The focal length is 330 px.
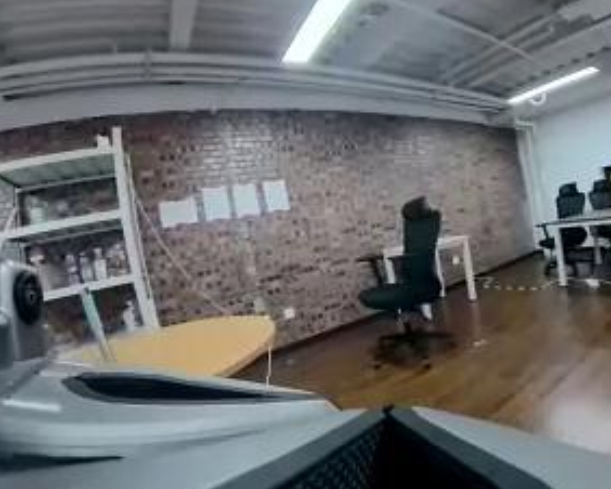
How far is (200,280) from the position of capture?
289.0 cm

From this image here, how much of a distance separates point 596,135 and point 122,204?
18.676 feet

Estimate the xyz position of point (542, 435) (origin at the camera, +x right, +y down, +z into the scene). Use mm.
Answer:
(980, 856, 1045)

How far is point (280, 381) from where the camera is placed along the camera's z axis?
2.453 metres

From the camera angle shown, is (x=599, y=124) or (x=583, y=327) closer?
(x=583, y=327)

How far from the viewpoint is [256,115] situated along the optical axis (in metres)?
3.135

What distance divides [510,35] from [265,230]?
3.113 meters

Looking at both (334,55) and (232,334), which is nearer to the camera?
(232,334)

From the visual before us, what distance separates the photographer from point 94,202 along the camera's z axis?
2594 millimetres

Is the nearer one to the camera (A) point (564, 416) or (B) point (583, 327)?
(A) point (564, 416)

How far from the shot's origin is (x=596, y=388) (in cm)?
115.4

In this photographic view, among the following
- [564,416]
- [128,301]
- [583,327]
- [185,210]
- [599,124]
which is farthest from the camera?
[599,124]

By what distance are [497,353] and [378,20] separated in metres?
2.962

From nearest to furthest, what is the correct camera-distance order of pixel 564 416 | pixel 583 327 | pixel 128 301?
1. pixel 564 416
2. pixel 583 327
3. pixel 128 301

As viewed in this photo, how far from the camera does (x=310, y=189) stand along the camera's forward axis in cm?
331.5

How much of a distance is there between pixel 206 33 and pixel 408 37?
76.71 inches

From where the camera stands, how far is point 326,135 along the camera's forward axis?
3407 millimetres

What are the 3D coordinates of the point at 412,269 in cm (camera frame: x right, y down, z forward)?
(76.9, 18.3, 227.5)

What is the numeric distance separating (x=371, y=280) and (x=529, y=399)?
2277 millimetres

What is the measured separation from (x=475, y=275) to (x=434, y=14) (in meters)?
3.437

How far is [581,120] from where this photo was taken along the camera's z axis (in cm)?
357.4

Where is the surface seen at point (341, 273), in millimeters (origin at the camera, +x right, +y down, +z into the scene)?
(363, 305, 3393)

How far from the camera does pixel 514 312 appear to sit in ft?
8.386
